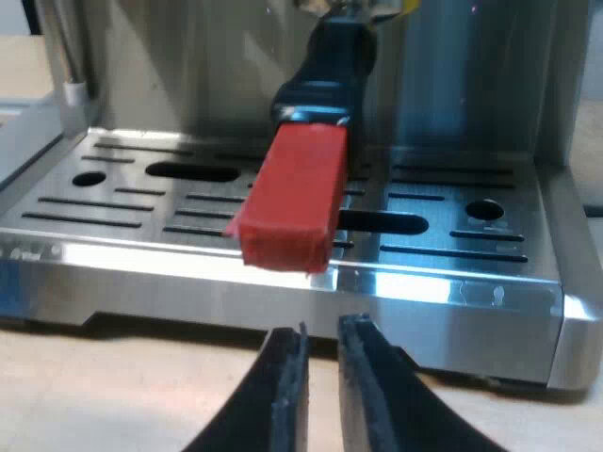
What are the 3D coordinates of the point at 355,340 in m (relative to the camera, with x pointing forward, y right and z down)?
(0.103, 0.008, 0.019)

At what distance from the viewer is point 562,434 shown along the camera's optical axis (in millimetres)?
256

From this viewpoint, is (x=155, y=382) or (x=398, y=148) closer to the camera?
(x=155, y=382)

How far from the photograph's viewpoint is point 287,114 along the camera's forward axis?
6.41 inches

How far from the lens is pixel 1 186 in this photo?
0.344 metres

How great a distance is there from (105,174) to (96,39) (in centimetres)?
8.4

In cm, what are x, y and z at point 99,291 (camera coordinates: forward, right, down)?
(28.3, -10.3, 2.7)

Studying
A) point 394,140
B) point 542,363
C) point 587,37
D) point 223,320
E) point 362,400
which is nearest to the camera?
point 362,400

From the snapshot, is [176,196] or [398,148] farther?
[398,148]

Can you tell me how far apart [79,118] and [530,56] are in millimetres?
276

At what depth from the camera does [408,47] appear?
0.320m

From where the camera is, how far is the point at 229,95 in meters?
0.354

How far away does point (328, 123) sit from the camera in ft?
0.529

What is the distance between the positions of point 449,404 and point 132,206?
191mm

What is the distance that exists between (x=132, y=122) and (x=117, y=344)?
148 millimetres

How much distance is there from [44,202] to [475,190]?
23.3cm

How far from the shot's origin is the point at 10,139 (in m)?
0.392

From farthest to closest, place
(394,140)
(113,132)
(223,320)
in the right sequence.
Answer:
(113,132)
(394,140)
(223,320)

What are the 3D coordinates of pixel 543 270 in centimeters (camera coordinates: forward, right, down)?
(25.8, 10.4, 1.5)

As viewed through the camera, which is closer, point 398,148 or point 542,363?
point 542,363

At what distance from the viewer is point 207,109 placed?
36.1 cm

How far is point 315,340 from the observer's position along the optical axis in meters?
0.303

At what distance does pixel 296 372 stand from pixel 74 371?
23.6 centimetres
